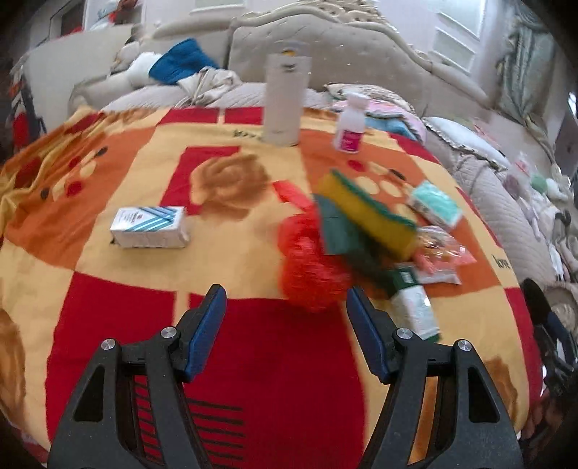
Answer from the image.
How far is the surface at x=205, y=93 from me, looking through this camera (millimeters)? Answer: 948 millimeters
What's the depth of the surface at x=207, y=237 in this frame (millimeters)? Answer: 197 millimeters
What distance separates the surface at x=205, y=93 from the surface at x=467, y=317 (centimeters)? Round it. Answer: 131 centimeters
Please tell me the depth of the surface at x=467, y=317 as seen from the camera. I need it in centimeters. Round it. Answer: 16 centimeters
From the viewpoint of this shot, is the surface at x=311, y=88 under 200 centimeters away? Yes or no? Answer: yes
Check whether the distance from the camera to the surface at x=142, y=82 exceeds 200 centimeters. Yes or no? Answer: no
